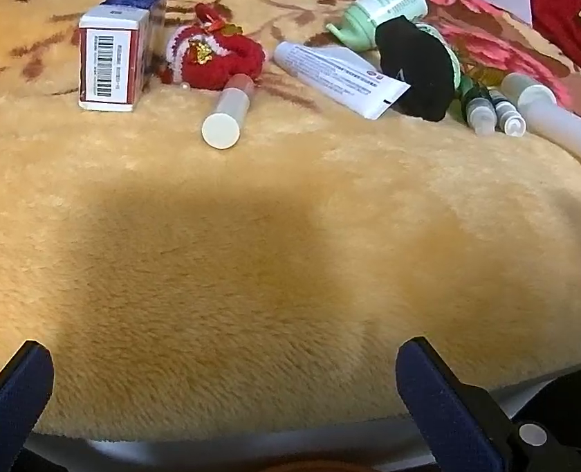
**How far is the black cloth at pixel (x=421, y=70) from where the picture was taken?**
approx. 26.6 centimetres

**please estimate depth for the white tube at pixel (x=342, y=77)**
approx. 27.2 centimetres

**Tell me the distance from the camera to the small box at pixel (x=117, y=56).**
approx. 18.5 centimetres

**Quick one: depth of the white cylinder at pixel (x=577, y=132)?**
approx. 27.3 centimetres

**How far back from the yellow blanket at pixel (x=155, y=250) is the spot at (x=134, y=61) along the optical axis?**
approx. 4.3 centimetres

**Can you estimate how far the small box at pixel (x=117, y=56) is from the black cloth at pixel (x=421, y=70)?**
approx. 19.4 centimetres

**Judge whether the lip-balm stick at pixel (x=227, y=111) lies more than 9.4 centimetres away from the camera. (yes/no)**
yes

